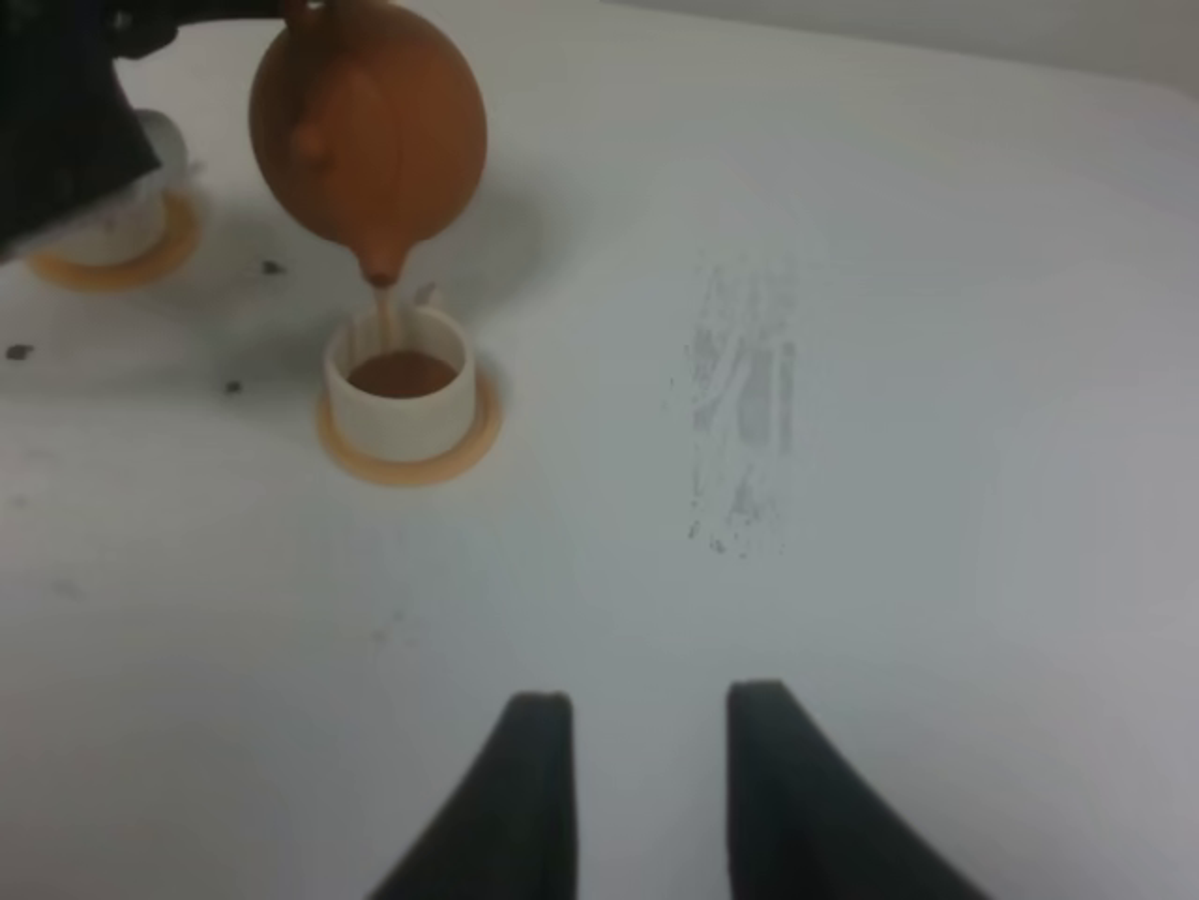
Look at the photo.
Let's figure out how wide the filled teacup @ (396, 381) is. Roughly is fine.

approximately 56mm

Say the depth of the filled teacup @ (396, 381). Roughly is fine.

approximately 454mm

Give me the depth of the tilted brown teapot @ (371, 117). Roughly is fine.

approximately 356mm

